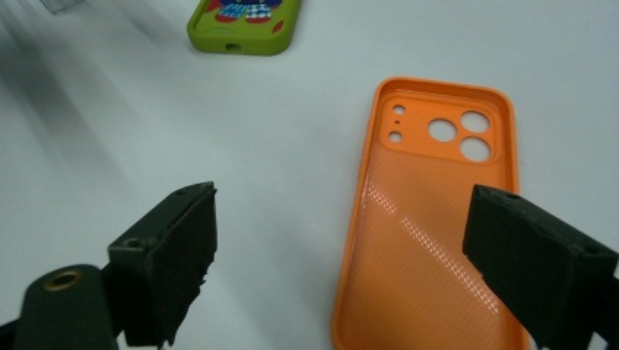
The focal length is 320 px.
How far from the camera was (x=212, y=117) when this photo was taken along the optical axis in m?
0.199

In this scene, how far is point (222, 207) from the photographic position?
6.61 inches

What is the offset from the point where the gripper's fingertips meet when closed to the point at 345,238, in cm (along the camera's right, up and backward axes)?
(0.9, -2.2, -4.2)

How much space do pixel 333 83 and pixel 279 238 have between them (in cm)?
10.7

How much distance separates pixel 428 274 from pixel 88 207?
0.181m

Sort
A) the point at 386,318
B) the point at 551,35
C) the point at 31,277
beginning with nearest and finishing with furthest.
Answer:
the point at 386,318
the point at 31,277
the point at 551,35

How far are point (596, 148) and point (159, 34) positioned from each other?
0.972 ft

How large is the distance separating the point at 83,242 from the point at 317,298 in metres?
0.125

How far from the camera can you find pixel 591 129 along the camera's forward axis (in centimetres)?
17.4

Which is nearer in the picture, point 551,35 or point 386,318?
point 386,318

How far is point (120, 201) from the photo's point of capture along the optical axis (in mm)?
175

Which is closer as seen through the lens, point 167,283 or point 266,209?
point 167,283

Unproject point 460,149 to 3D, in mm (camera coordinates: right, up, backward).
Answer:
(83, 15, -173)

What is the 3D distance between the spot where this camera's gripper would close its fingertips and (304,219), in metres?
0.052

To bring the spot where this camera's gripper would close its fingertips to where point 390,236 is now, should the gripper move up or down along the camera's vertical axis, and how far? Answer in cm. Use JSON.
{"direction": "down", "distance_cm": 2.1}

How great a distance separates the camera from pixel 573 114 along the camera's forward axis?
7.05 inches

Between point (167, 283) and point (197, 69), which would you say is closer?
point (167, 283)

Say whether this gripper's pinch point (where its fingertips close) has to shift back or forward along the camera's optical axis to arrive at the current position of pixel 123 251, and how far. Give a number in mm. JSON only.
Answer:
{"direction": "back", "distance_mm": 49}

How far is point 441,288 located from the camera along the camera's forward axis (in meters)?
0.140

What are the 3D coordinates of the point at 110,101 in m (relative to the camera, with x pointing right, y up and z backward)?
(-0.135, 0.051, -0.214)

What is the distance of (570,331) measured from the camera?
0.212 ft

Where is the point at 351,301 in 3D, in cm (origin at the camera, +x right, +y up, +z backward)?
(1.9, -5.6, -14.0)

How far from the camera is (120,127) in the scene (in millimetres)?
201

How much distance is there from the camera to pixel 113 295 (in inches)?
2.55

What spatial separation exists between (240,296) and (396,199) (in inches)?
3.53

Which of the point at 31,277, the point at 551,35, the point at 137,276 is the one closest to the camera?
the point at 137,276

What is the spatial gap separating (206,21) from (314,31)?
0.080 meters
